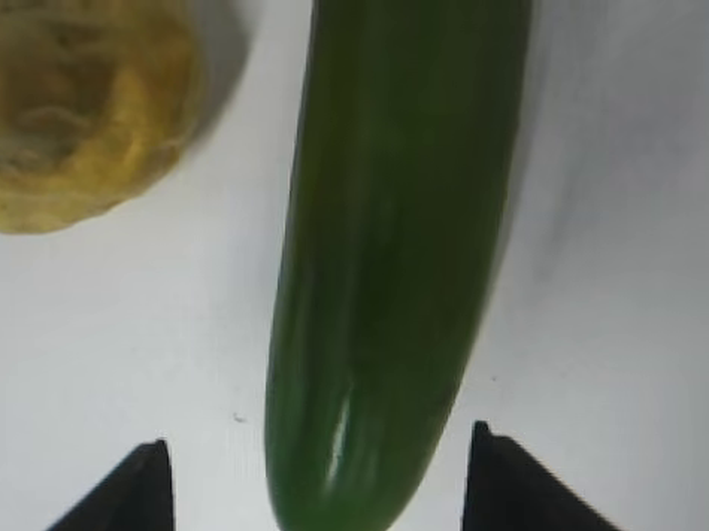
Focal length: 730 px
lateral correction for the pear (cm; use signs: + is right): -4.8
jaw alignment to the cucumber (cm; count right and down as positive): 1.7, -3.1
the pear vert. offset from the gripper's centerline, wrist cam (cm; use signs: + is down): -5.7
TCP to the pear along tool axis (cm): 2.9
